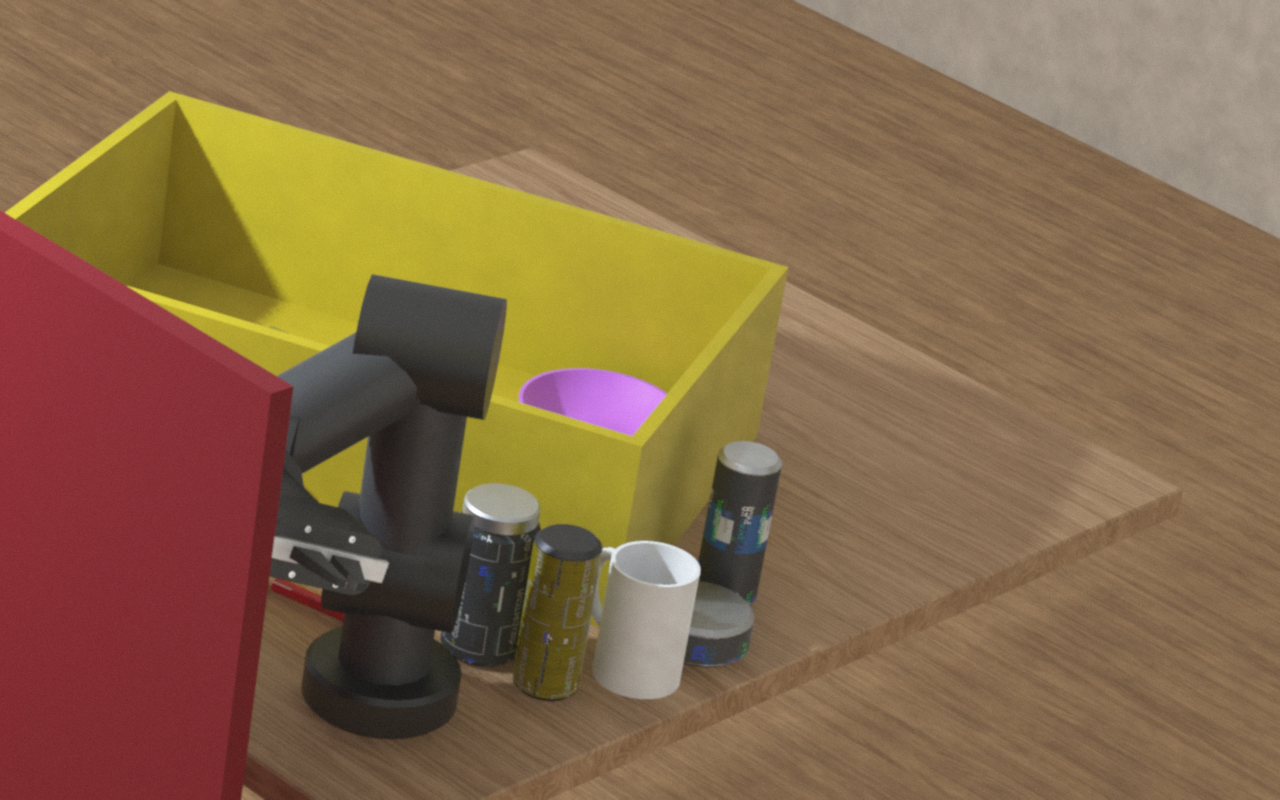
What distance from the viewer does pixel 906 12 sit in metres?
6.752

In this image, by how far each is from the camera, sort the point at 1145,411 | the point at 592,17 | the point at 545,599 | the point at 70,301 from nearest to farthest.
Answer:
the point at 70,301
the point at 545,599
the point at 1145,411
the point at 592,17

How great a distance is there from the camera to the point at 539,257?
3483 millimetres

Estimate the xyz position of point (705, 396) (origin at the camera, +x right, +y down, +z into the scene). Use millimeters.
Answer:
(55, -3, 3245)

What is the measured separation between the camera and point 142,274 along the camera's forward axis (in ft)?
11.764

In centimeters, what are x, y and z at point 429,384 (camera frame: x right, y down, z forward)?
(-15.3, -1.1, 282.3)

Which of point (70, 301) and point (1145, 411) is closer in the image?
point (70, 301)

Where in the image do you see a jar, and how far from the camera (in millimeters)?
(495, 575), 3026 millimeters

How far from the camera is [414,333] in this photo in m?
2.815

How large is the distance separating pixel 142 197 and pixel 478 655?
0.691 meters

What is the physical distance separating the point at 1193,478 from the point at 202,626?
3.067 metres

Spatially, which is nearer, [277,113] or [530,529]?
[530,529]

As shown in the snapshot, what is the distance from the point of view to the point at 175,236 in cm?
359.9

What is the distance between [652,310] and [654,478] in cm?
34.9

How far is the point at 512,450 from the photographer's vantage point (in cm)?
311.5

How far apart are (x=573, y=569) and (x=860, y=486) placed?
0.525m

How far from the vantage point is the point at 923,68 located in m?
6.733

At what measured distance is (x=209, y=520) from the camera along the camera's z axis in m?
2.579
